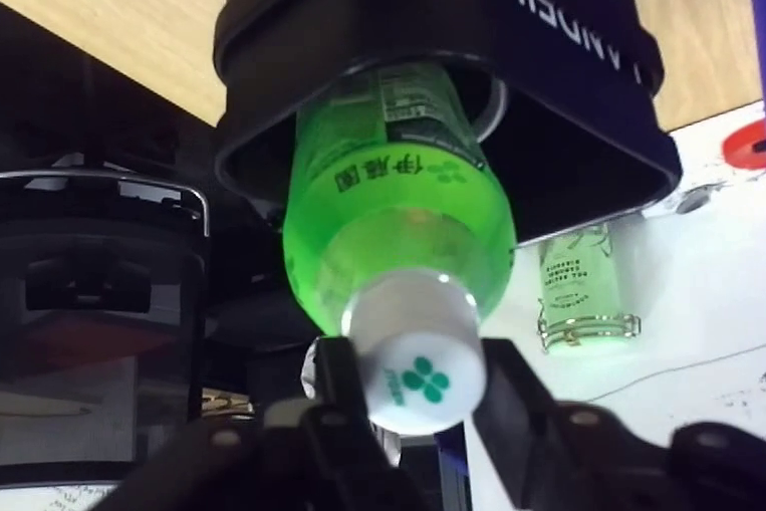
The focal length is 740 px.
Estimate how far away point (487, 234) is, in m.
0.19
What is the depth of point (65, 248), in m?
1.57
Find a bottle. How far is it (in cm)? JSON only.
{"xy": [397, 218], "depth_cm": 18.0}
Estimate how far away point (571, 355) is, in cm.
88.0
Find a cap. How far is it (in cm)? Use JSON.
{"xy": [411, 321], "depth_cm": 15.5}
